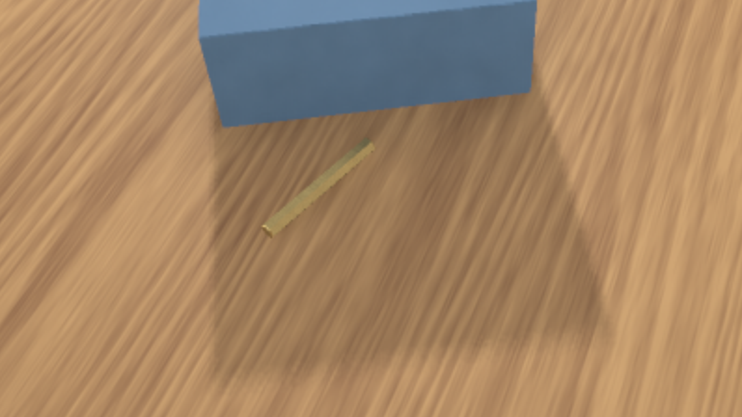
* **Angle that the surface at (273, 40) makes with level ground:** 89 degrees
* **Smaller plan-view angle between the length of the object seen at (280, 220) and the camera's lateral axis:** 47 degrees
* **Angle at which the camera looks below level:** 53 degrees
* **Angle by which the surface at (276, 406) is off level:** 0 degrees
